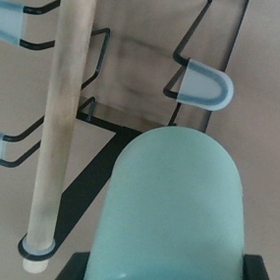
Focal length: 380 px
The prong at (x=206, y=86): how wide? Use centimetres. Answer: 2.4
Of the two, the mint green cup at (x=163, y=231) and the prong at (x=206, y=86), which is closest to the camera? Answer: mint green cup
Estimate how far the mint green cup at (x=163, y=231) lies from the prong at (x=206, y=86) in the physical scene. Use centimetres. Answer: 7.4
